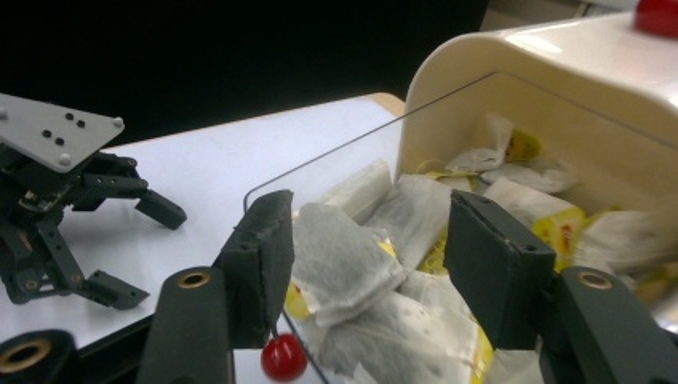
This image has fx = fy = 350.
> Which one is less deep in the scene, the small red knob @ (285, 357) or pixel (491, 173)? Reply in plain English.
Between the small red knob @ (285, 357) and pixel (491, 173), the one that comes first in depth is the small red knob @ (285, 357).
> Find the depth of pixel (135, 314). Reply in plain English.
Seen from the camera, pixel (135, 314) lies at a depth of 257 millimetres.
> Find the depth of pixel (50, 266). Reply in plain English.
The camera's distance to pixel (50, 266) comes out to 225 millimetres.
